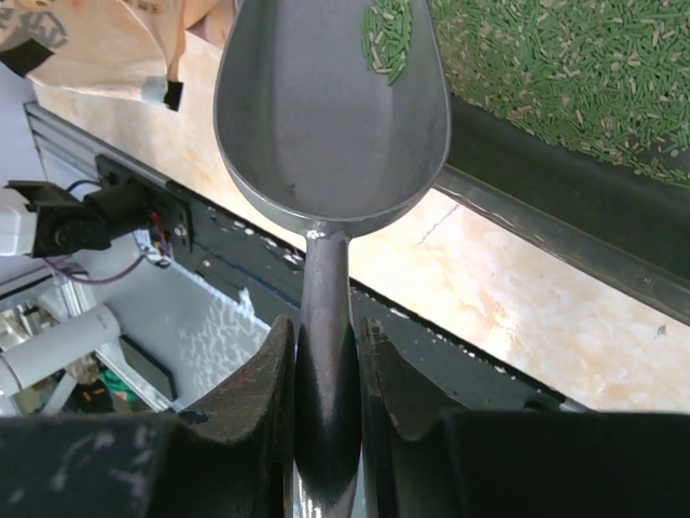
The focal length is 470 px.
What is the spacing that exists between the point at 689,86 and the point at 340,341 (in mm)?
214

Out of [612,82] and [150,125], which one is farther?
[150,125]

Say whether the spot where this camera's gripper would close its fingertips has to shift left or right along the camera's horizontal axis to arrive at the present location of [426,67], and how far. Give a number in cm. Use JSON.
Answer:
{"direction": "right", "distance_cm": 3.2}

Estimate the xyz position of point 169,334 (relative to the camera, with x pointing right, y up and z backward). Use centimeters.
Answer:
(-27.9, -11.9, -74.2)

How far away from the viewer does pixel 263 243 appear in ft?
1.609

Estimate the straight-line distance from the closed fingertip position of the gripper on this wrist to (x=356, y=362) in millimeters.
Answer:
30

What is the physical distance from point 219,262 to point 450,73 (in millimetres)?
363

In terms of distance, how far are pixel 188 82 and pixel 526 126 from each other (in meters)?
0.333

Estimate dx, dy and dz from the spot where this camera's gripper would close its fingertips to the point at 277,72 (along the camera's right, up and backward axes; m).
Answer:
(-0.023, 0.092, -0.028)

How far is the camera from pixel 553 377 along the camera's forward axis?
1.106 ft

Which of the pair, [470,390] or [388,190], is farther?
[470,390]

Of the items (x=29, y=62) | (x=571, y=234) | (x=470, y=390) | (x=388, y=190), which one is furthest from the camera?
(x=470, y=390)

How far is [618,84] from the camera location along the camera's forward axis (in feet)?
0.761

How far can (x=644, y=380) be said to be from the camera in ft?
0.970

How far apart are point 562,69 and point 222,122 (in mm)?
188

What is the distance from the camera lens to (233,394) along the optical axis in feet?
0.278

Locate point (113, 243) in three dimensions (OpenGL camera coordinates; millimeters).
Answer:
(-352, 24, -710)

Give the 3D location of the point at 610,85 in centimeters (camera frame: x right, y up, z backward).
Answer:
(13.6, 8.8, -23.5)

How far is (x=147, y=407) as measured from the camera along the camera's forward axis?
982 mm

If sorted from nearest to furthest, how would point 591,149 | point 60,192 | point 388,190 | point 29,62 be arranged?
point 388,190, point 591,149, point 29,62, point 60,192

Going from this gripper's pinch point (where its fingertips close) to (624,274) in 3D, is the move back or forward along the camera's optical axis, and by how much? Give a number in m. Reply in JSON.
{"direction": "forward", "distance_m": 0.044}

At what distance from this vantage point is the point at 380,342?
0.386 ft

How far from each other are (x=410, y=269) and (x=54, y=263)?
2.171 feet

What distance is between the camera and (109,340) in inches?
33.82

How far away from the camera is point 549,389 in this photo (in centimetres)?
34.5

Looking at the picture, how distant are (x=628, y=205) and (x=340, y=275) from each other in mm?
186
